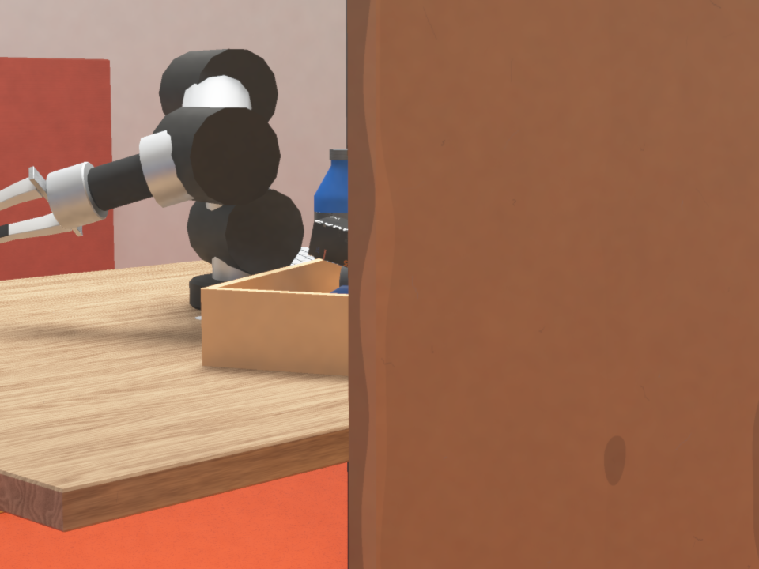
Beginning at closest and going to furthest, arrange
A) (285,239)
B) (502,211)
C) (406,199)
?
(406,199) < (502,211) < (285,239)

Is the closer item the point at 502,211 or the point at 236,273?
the point at 502,211

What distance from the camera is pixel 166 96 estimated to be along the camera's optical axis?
6.000 feet

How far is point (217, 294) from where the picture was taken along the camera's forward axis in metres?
1.443

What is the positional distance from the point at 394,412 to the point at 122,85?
4.310 metres

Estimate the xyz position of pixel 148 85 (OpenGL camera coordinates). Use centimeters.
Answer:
(-76.7, 65.9, -501.6)

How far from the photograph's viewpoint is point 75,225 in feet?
5.477

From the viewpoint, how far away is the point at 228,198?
5.257 feet

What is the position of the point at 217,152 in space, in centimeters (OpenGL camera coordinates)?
(-17.0, 13.8, -159.0)

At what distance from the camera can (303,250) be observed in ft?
7.802

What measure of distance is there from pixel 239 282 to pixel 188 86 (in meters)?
0.366

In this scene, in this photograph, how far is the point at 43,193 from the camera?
5.417 feet

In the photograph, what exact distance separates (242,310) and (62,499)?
0.457 m

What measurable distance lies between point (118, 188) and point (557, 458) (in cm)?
86.9

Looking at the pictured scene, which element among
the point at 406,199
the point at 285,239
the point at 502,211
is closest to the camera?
the point at 406,199

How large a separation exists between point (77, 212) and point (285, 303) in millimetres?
348

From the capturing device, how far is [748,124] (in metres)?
1.021

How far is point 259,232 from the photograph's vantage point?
1.810 m

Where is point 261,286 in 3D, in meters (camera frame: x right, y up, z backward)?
(-0.121, -0.002, -1.549)

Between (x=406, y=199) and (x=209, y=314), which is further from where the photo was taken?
(x=209, y=314)

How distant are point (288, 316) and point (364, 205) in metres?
0.657

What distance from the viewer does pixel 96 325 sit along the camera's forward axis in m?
1.712
